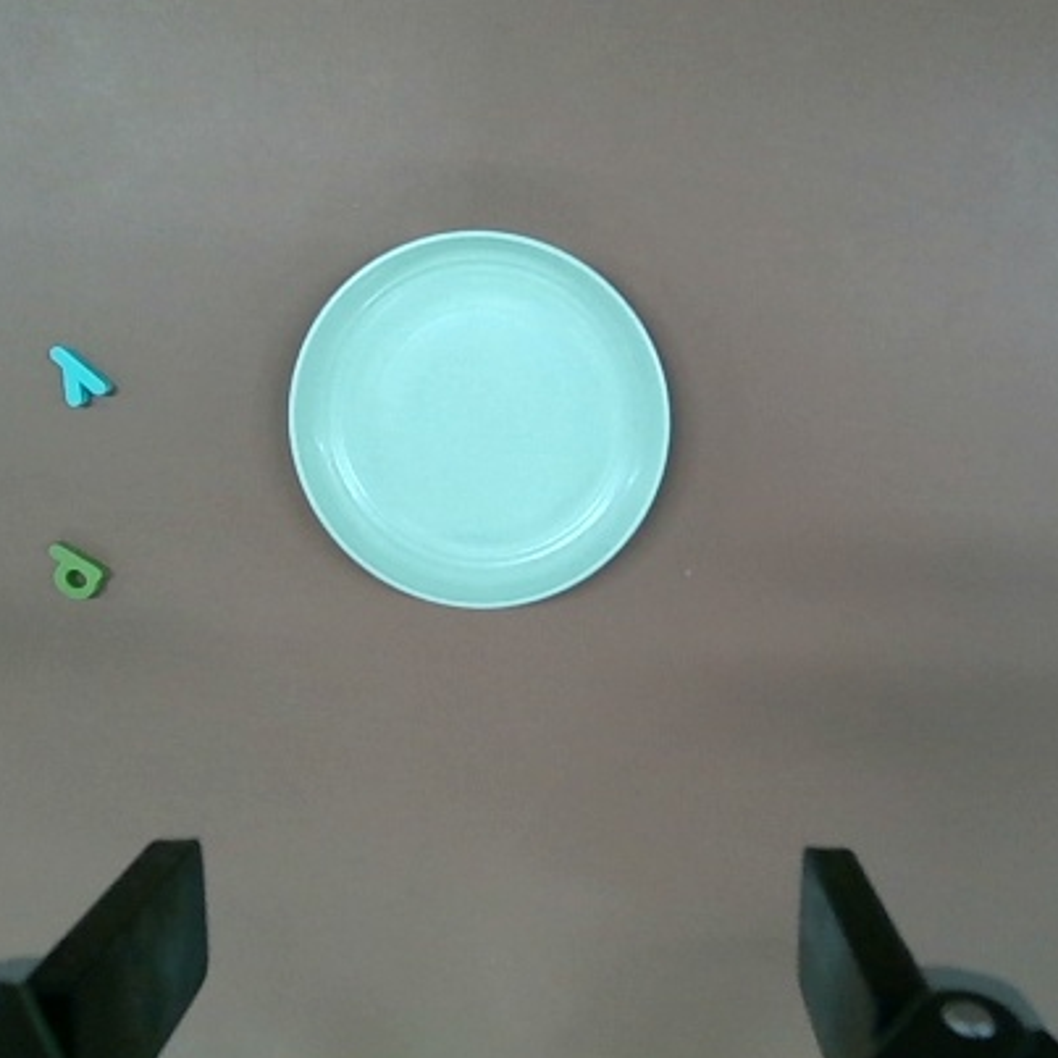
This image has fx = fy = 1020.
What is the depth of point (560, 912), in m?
0.619
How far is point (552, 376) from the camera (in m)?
0.544
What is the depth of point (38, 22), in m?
0.514
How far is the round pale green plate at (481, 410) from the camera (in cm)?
53.7
